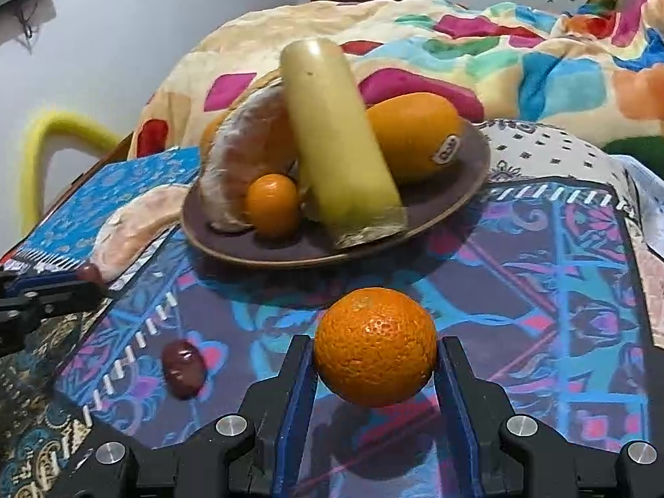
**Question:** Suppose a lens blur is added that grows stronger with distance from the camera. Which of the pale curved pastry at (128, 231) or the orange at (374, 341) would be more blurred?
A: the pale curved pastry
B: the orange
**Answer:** A

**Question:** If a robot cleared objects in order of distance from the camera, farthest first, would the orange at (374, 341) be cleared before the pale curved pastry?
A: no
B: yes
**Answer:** A

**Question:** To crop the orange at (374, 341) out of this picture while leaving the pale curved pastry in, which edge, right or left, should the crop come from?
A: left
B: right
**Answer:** B

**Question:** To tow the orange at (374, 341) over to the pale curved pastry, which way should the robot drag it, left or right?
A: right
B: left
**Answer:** B

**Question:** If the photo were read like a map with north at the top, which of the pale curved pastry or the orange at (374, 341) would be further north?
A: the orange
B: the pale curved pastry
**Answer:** B

